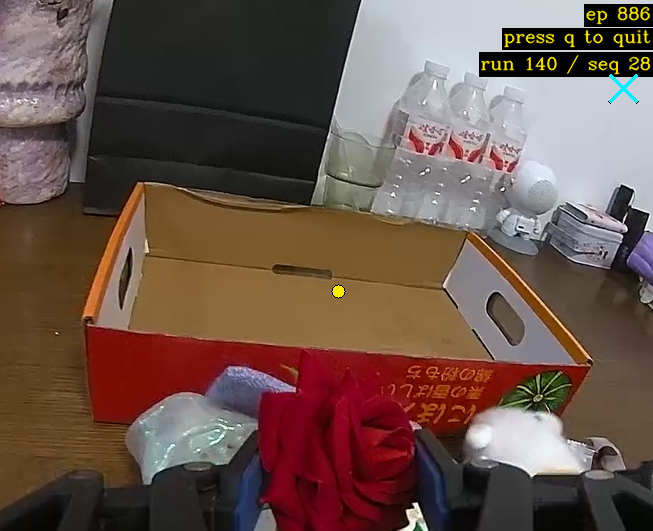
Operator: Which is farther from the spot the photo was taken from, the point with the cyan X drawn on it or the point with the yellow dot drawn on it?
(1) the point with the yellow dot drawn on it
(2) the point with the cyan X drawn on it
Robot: (2) the point with the cyan X drawn on it
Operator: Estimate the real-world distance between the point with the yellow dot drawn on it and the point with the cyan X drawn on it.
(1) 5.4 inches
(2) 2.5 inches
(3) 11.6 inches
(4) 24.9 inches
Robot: (4) 24.9 inches
